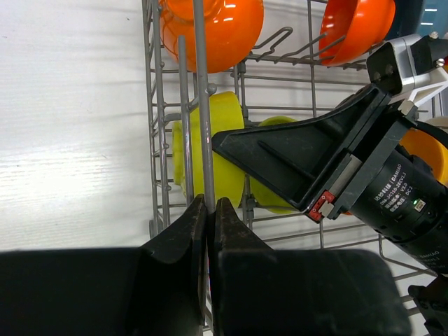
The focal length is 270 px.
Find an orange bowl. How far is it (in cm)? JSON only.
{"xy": [365, 21], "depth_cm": 28.1}
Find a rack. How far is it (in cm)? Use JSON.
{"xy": [305, 56], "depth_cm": 37.2}
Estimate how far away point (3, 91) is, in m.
0.289
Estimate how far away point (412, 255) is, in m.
0.205
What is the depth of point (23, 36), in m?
0.296
